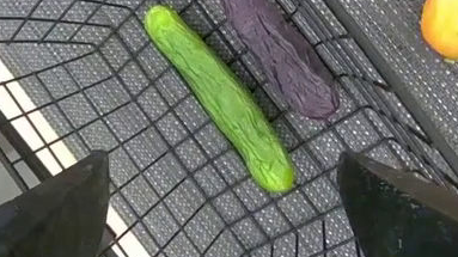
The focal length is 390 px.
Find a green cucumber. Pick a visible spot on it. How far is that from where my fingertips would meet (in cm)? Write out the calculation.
Where the fingertips would meet: pixel (230, 165), depth ≈ 10.9 cm
Green cucumber: pixel (221, 92), depth ≈ 28.6 cm
Ahead = object depth - fingertip depth = 28.6 - 10.9 = 17.7 cm
Right of the fingertips ≈ 1.1 cm
Down from the fingertips ≈ -2.3 cm
Straight-line distance = sqrt(ahead^2 + right^2 + down^2) = sqrt(17.7^2 + 1.1^2 + (-2.3)^2) = 17.9 cm
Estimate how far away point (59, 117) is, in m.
0.388
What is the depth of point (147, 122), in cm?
35.1
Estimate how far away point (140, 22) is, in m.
0.333
